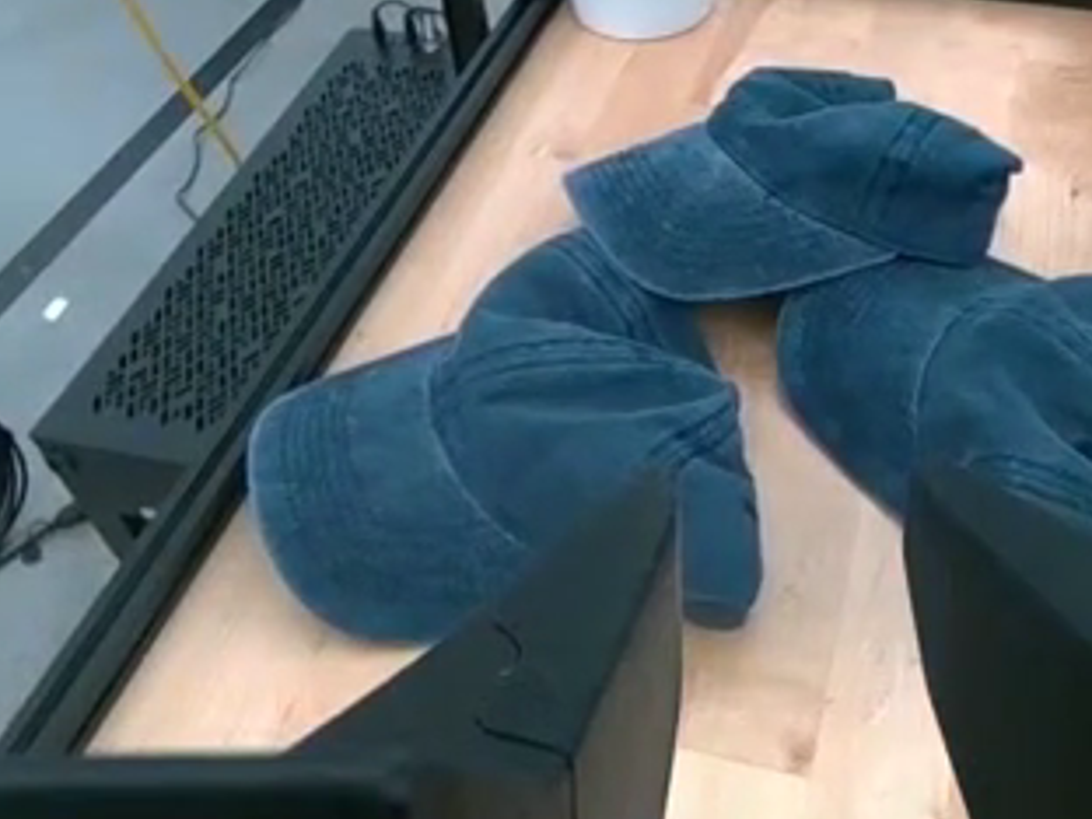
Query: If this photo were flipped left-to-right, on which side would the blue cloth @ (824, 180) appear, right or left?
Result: Left.
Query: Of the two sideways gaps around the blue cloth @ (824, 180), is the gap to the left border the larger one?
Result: Yes.
